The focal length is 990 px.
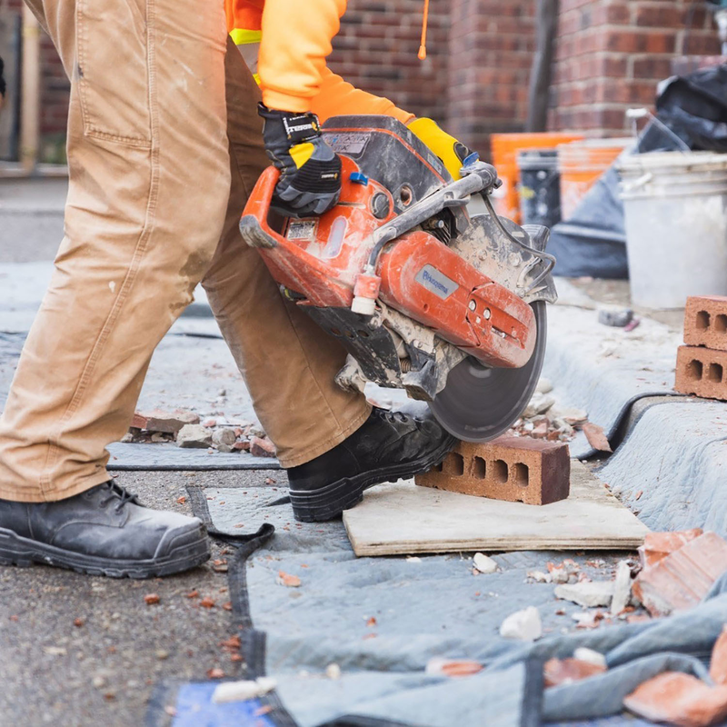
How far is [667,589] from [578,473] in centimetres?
87

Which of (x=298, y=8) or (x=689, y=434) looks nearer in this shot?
(x=298, y=8)

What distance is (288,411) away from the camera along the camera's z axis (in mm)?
2299

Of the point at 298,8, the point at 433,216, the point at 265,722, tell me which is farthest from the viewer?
the point at 433,216

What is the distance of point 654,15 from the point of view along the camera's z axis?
5.37 m

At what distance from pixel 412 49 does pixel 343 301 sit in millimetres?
7844

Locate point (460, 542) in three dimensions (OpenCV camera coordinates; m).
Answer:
(0.21, 0.38, 2.12)

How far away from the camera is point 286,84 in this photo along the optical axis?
186 cm

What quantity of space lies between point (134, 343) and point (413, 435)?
79cm

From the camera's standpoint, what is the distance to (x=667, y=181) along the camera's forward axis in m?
4.31

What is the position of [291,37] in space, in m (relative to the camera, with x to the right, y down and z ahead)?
(-0.13, -0.60, 1.83)

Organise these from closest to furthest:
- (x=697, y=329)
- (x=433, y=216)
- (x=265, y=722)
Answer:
(x=265, y=722)
(x=433, y=216)
(x=697, y=329)

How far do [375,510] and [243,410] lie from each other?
46.8 inches

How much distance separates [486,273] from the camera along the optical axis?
2.38 metres

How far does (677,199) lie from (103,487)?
10.2 feet

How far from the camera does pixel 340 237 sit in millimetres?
2053

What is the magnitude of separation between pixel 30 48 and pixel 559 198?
5860 millimetres

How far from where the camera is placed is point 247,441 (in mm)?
3025

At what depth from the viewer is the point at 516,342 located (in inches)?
96.7

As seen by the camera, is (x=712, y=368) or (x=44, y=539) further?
(x=712, y=368)

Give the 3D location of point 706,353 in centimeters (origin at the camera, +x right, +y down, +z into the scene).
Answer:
(94, -3, 272)

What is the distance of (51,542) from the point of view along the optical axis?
1.97m

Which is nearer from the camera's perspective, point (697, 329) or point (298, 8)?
point (298, 8)
